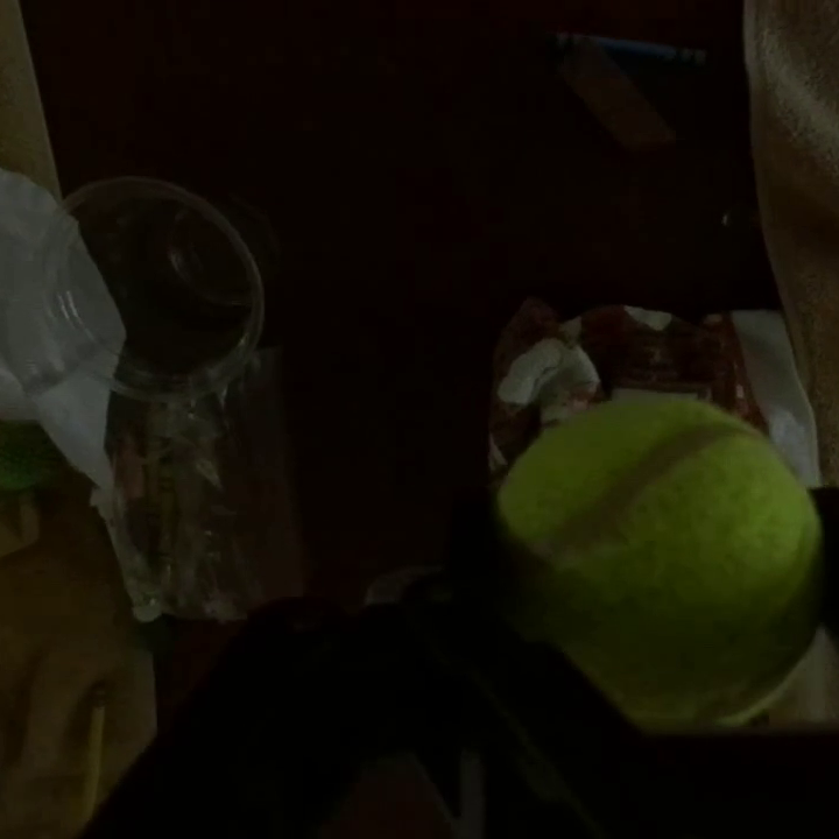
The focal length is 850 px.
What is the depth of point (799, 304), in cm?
43.8
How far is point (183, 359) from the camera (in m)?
0.468
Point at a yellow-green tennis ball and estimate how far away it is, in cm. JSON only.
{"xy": [657, 510], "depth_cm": 13.8}
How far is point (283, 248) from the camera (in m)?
0.459
